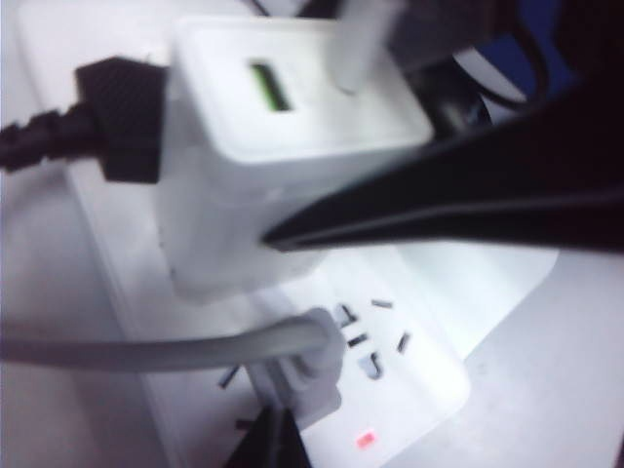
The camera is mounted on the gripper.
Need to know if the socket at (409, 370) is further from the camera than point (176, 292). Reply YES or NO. YES
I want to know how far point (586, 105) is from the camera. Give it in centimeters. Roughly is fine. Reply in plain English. Point (586, 105) sits 6 centimetres from the camera.
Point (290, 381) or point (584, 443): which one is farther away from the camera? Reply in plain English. Of the pair point (290, 381) and point (584, 443), the one farther out is point (584, 443).
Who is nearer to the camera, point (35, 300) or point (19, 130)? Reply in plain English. Of the two, point (35, 300) and point (19, 130), the one nearest the camera is point (19, 130).
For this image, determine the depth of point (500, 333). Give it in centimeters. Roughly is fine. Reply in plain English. Along the camera's viewing axis, point (500, 333) is 28 centimetres out.
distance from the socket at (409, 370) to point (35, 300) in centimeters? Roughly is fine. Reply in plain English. The 3D distance between the socket at (409, 370) and point (35, 300) comes to 12 centimetres.
